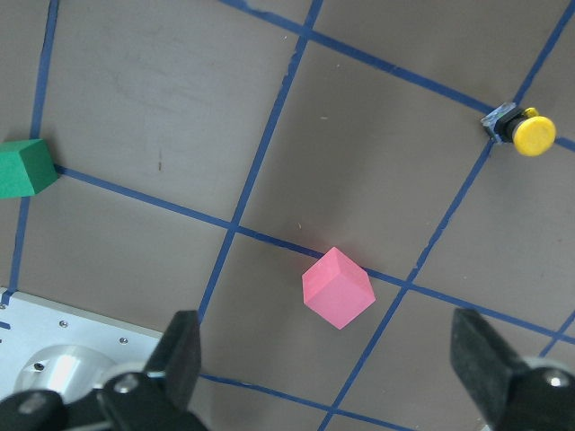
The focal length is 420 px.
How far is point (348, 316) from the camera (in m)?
0.495
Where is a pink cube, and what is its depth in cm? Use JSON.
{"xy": [338, 291], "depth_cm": 48.0}
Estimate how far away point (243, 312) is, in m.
0.561
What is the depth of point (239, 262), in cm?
52.9
